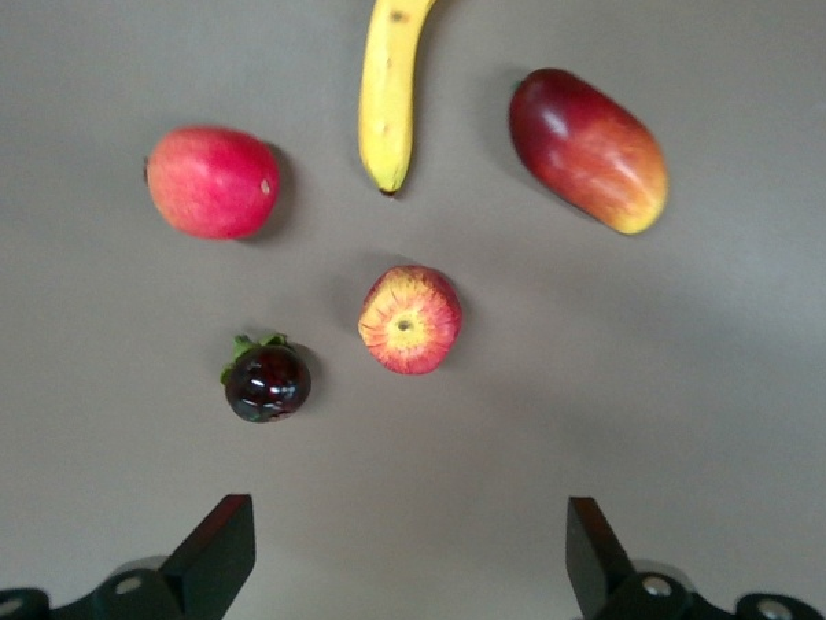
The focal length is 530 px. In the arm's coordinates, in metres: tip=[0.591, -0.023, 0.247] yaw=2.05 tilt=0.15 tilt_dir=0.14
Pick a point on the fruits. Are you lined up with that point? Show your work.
Fruits: pixel (410, 321)
Where the gripper would land: (442, 351)
Gap right in the image ≈ -0.020 m
Gap up in the image ≈ 0.020 m
Image right, in the arm's axes = (cos(yaw), sin(yaw)) = (cos(2.05), sin(2.05)) = (-0.461, 0.887)
Image up, in the arm's axes = (-sin(yaw), cos(yaw)) = (-0.887, -0.461)
Move = gap right × image right + gap up × image up = -0.020 × (-0.461, 0.887) + 0.020 × (-0.887, -0.461) = (-0.009, -0.027) m
Target = tip + move = (0.591, -0.023) + (-0.009, -0.027) = (0.582, -0.050) m
Length of the move = √((-0.009)² + (-0.027)²) = 0.028 m
Lined up (within 0.02 m)? 0.028 ≥ 0.02, so no
